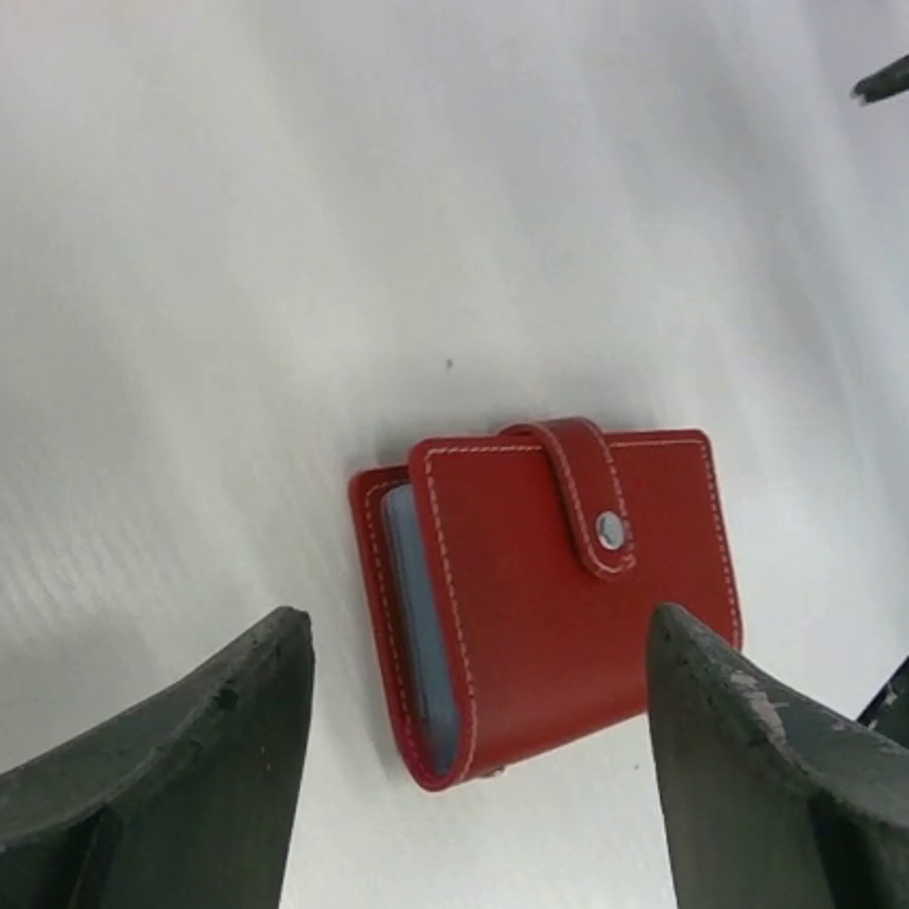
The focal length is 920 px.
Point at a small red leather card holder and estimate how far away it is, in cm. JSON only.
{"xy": [571, 526], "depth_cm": 22.0}
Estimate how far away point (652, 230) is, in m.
0.290
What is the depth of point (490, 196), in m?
0.248
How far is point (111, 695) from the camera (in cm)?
17.1
